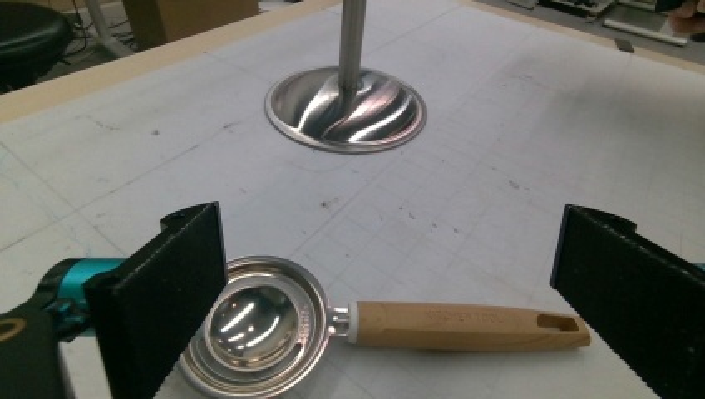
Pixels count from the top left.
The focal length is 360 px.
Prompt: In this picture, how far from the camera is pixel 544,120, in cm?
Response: 34.7 centimetres

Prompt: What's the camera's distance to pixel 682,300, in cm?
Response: 6.2 centimetres

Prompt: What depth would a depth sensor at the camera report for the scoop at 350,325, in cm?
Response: 16.5 centimetres

